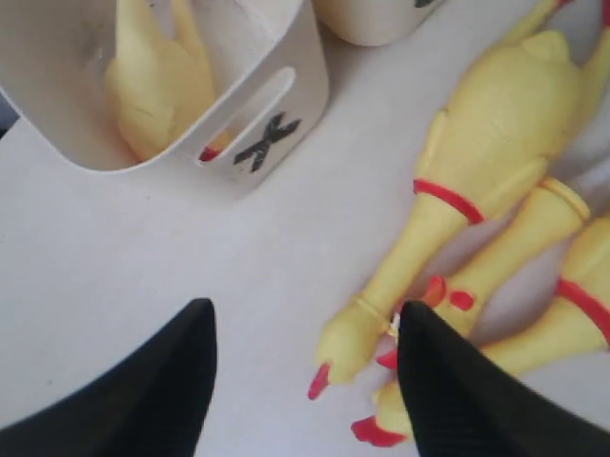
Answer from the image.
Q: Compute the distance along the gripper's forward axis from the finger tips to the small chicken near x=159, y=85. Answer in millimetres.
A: Approximately 244 millimetres.
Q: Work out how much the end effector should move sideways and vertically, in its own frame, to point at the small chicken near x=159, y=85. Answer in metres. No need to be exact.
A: The in-plane displacement from the gripper axis to the small chicken near x=159, y=85 amounts to 0.10 metres to the left and 0.04 metres up.
